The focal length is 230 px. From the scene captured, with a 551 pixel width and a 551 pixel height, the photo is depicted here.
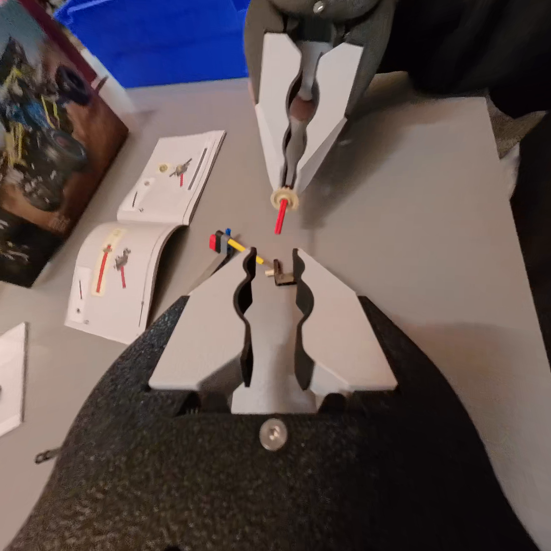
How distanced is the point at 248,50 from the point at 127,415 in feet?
0.67

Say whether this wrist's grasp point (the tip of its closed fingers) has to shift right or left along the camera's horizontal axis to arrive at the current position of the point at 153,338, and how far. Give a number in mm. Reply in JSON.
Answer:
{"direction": "left", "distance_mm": 41}

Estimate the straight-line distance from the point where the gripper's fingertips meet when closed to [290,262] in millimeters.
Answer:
48

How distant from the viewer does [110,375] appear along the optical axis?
0.07 meters

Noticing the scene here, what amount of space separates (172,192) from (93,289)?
13.1 cm

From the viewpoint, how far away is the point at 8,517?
17.8cm

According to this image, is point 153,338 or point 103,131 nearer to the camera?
point 153,338

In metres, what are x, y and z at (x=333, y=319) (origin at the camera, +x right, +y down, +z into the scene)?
(0.021, 0.016, 0.085)

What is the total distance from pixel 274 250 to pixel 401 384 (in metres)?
0.16

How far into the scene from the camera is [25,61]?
0.780 ft

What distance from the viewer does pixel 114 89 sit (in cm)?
42.7

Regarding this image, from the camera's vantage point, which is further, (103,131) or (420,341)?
(103,131)

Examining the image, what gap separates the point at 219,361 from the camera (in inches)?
2.72

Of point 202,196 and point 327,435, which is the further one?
point 202,196

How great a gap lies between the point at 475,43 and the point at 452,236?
15.7cm

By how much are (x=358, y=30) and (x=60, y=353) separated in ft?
1.17

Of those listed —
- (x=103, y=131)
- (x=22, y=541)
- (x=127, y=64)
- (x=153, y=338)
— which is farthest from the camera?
(x=127, y=64)

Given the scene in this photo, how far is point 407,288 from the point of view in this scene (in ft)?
0.55

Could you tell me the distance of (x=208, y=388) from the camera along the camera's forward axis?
0.210 feet

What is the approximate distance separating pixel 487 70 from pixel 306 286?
257 mm

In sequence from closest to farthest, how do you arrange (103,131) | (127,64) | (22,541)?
1. (22,541)
2. (103,131)
3. (127,64)

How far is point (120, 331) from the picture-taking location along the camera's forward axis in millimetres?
213

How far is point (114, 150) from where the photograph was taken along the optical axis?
0.33 m

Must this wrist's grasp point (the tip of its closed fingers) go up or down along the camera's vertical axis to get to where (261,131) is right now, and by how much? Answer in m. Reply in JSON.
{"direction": "up", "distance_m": 0.086}

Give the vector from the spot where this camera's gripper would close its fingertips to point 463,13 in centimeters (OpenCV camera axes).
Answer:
(14.1, -18.2, 2.1)

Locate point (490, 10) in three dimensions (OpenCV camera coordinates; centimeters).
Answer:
(15.5, -19.1, 16.7)

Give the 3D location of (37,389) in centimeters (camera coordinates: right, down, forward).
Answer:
(-22.3, 10.7, 21.6)
